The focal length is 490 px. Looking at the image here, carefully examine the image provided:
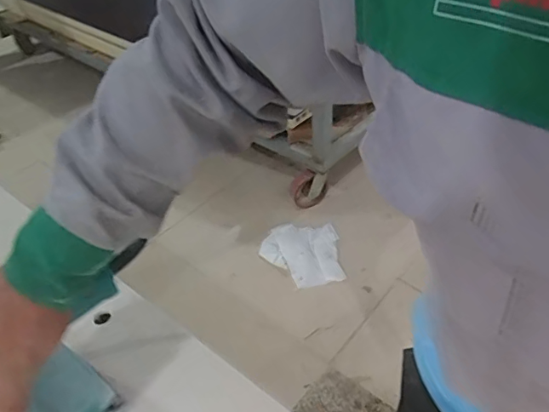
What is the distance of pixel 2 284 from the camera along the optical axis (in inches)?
14.84

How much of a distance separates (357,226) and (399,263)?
23.1 centimetres

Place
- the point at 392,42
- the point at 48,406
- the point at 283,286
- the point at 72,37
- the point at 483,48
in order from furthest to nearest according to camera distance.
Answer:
the point at 72,37 → the point at 283,286 → the point at 48,406 → the point at 392,42 → the point at 483,48

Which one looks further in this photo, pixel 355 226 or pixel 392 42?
pixel 355 226

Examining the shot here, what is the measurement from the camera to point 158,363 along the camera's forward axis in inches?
20.13

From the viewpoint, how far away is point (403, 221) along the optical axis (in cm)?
175.9

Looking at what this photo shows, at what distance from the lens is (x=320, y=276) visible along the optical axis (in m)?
1.62

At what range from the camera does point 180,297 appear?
61.19 inches

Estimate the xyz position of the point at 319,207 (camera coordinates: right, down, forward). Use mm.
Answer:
(172, 5, 1853)

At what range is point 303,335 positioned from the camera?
146.2 cm

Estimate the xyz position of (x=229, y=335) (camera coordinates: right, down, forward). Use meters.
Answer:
(-0.134, 0.388, 1.478)

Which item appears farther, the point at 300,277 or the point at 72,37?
the point at 72,37

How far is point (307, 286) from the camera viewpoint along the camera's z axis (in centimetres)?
160.0

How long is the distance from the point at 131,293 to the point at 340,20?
0.43 meters

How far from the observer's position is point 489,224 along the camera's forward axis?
0.20 metres

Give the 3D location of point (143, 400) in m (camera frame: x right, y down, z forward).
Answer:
(-0.123, 0.183, 0.471)

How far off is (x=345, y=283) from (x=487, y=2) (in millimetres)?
1462

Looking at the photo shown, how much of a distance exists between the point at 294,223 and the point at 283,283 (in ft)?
0.87

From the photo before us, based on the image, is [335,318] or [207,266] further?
[207,266]

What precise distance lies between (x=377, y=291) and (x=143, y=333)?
1112 mm

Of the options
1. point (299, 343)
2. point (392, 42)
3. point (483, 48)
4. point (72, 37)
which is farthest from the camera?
point (72, 37)

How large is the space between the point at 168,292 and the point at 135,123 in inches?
49.92

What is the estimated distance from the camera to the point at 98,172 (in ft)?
1.15
